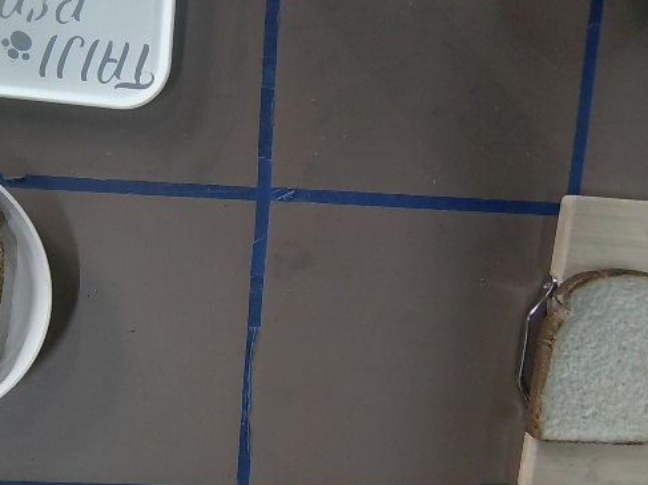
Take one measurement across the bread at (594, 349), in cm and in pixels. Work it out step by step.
Physical size ≈ 13.2 cm
Edge pixels: (594, 271), (594, 441)
Size in pixels = 441 - 271 = 170 px
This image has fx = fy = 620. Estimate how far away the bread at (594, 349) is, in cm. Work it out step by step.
Depth = focal length · physical size / size in pixels = 620 · 13.2 / 170 = 48.1 cm
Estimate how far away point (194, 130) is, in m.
0.450
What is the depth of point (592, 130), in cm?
46.3
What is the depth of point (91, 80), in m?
0.439
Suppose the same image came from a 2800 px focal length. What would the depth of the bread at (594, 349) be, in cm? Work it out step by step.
Depth = focal length · physical size / size in pixels = 2800 · 13.2 / 170 = 217.4 cm
